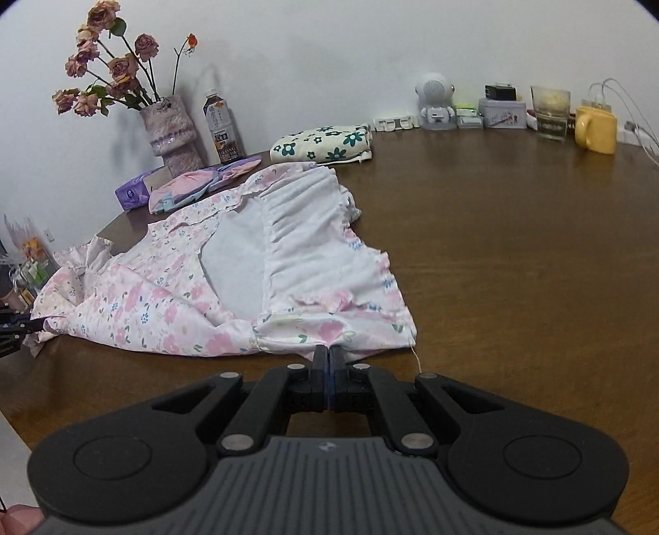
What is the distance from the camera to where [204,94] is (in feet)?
2.266

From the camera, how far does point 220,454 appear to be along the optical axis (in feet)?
0.168

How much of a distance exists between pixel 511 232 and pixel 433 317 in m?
0.131

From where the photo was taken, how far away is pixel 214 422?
65mm

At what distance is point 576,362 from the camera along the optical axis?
13.4 centimetres

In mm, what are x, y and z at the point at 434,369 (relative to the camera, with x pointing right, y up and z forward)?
(60, -53, 163)

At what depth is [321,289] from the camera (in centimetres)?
19.5

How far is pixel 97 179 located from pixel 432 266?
1289 millimetres

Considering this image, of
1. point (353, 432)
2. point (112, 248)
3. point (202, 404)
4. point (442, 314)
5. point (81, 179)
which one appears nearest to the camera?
point (202, 404)

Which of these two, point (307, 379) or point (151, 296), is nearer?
point (307, 379)

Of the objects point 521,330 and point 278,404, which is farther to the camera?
point 521,330

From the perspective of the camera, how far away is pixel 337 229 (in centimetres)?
24.8

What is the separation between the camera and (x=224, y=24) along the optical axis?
555 mm

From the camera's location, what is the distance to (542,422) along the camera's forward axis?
2.10 inches

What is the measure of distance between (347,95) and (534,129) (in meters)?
0.449

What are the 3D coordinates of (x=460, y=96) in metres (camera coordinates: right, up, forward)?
(0.312, 0.434, 0.594)

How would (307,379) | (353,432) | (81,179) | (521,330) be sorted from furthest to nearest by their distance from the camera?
(81,179) → (521,330) → (353,432) → (307,379)

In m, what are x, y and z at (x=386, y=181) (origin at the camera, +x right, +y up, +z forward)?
(0.077, 0.130, 0.397)

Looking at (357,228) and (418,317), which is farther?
(357,228)

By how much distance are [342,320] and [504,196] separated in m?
0.259

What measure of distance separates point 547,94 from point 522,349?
0.560m

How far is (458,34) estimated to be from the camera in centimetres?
49.4
